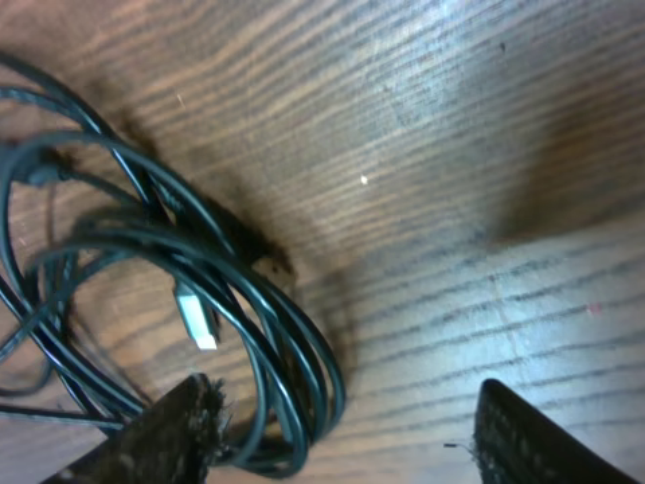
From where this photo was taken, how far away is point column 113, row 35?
The camera is 14.0cm from point column 113, row 35.
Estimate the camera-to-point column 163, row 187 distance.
The depth is 14.4cm.
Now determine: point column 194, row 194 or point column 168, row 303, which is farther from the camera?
Point column 168, row 303 is further.
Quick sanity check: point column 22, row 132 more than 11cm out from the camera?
yes
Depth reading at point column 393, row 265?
I'd estimate 13.4cm.
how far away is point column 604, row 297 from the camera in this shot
About 11.3cm from the camera.
